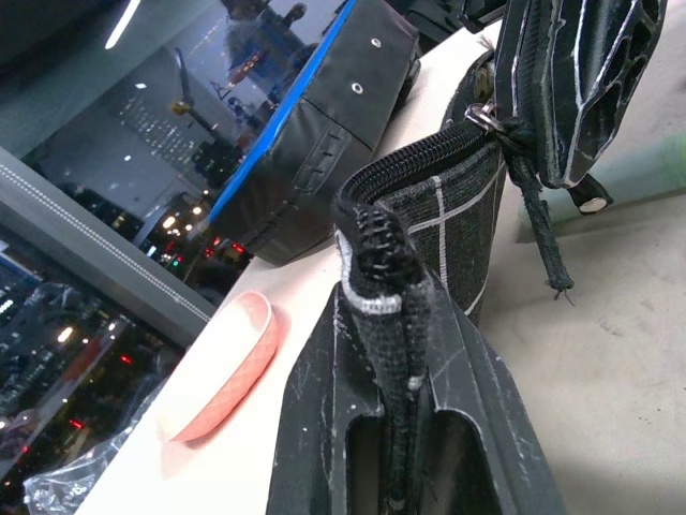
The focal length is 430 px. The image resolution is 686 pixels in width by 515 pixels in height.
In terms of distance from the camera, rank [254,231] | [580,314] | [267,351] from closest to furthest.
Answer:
[580,314], [267,351], [254,231]

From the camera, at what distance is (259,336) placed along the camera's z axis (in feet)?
1.145

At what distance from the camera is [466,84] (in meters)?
0.126

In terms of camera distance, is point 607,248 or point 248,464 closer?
point 607,248

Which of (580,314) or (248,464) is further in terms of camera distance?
(248,464)

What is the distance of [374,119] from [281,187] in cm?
13.7

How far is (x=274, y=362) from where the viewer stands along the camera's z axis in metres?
0.362

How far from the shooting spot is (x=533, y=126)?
112mm

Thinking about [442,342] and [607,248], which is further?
[607,248]

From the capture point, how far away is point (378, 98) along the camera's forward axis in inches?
18.50

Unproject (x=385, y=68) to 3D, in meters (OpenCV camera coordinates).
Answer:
(0.050, -0.221, 0.496)

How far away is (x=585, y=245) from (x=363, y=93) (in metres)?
0.330

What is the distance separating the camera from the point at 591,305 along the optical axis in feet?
0.552

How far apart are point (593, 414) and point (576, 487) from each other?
0.080ft

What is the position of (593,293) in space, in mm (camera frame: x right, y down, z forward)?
(102, 15, 172)

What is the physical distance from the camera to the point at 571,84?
103 millimetres

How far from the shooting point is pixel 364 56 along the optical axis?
480 millimetres

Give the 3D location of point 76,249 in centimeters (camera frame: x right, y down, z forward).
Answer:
(-67.6, -1.8, 106.5)

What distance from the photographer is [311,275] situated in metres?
0.433

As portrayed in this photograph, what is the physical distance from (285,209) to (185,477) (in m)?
0.247

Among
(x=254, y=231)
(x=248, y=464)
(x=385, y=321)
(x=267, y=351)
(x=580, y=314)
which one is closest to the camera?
(x=385, y=321)

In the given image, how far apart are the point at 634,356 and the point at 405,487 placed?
0.117 metres

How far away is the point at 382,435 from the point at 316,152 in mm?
363
